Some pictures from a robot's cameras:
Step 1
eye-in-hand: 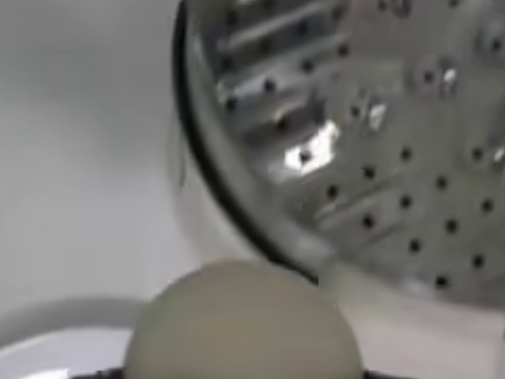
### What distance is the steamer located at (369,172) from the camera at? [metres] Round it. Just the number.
0.38

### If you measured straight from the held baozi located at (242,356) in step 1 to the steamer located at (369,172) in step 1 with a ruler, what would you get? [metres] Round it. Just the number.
0.19

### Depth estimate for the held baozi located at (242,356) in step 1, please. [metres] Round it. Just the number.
0.22

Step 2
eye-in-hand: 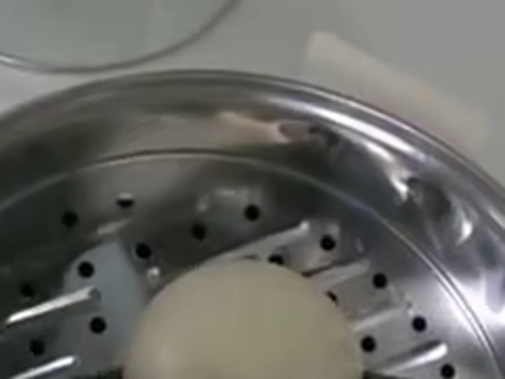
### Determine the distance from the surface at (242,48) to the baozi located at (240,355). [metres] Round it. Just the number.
0.31

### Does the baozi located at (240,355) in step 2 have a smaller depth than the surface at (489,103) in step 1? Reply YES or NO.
YES

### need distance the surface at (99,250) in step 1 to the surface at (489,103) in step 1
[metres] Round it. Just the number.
0.27

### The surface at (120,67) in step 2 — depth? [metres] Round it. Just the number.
0.46

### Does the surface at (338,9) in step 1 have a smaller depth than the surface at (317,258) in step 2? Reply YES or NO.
NO

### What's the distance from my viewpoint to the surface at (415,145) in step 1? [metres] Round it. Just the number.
0.39

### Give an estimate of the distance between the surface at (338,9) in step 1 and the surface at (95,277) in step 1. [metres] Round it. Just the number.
0.24

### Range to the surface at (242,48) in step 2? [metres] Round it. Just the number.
0.48

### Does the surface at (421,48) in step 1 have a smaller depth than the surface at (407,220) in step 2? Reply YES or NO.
NO

